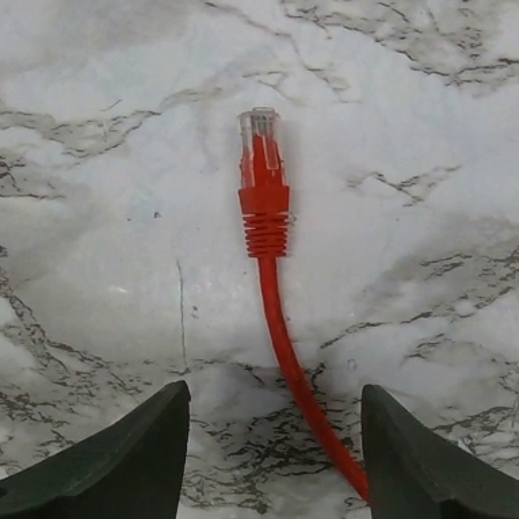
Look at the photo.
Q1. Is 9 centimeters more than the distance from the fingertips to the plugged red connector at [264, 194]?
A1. Yep.

